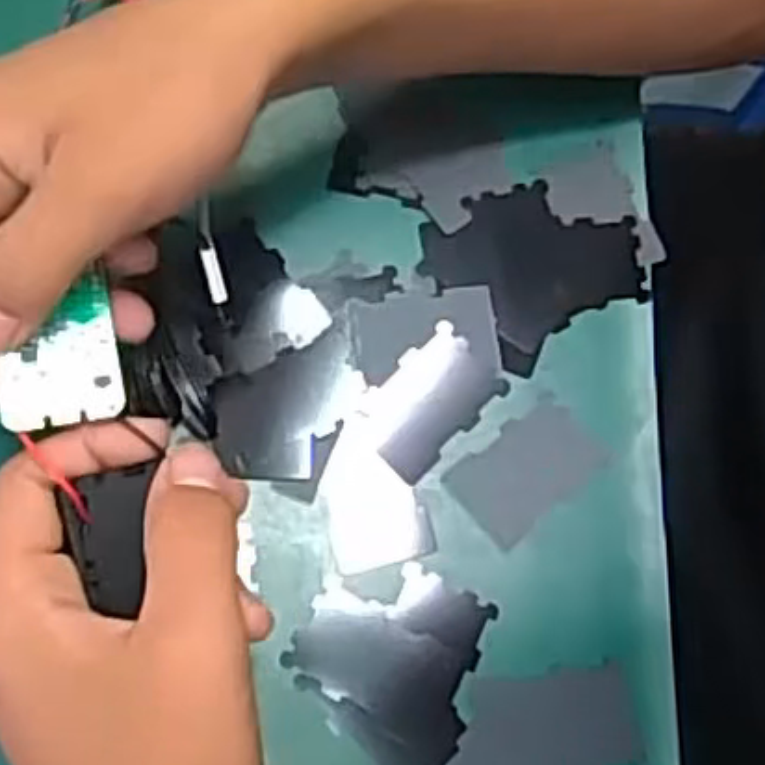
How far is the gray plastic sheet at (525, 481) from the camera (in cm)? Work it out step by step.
Edge pixels: (470, 516), (583, 424)
Physical size ≈ 5.1 cm
Size in the image = √((583 - 470)² + (516 - 424)²) = 146 px
Focal length ≈ 1180 px
Distance from the camera = focal length · physical size / size in the image = 1180 · 5.1 / 146 = 41.2 cm
